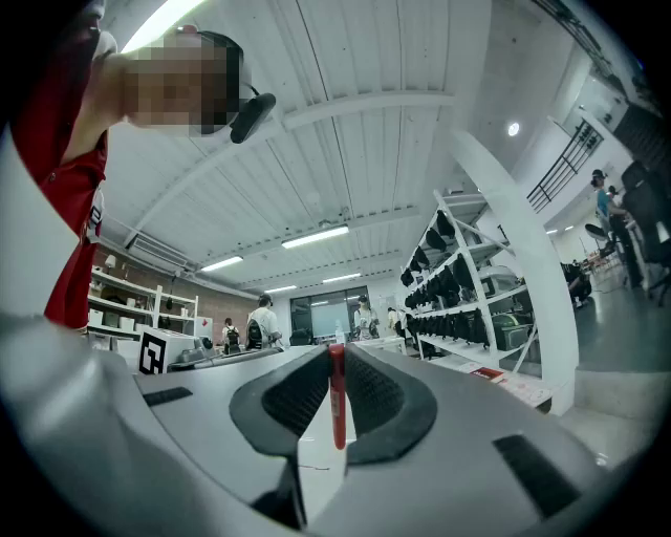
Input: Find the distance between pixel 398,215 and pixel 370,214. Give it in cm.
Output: 53.6 cm.
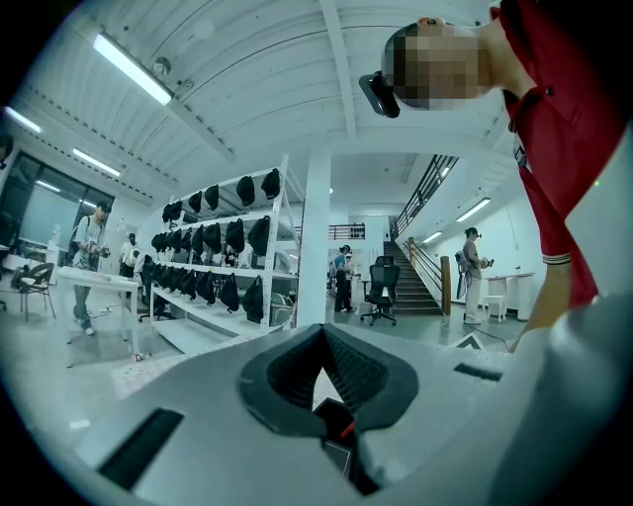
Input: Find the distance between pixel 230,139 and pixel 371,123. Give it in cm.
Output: 205.7 cm.
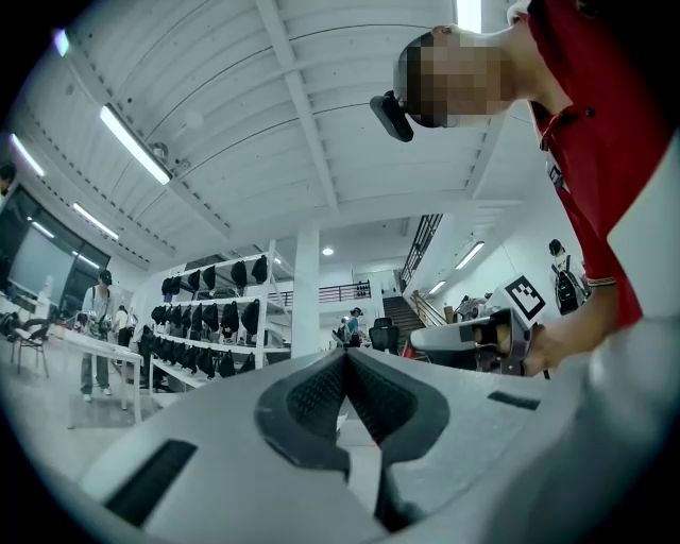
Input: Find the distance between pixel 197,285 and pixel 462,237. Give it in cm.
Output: 484.2 cm.
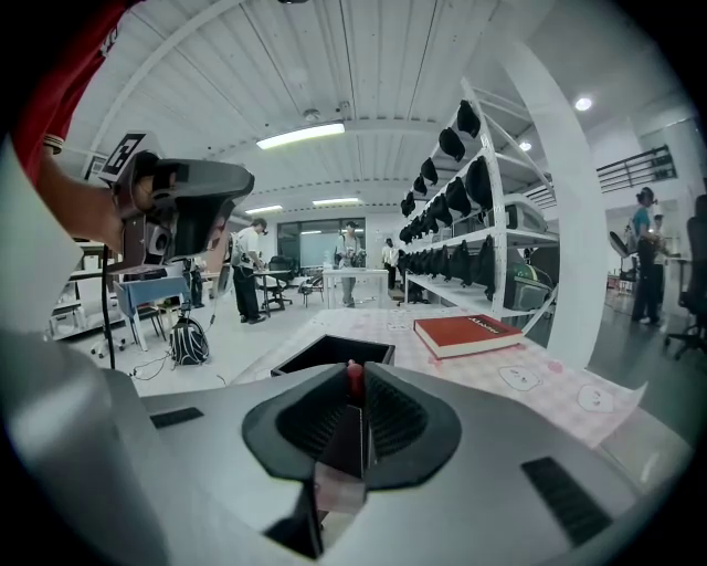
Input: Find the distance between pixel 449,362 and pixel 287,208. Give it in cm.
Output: 509.0 cm.
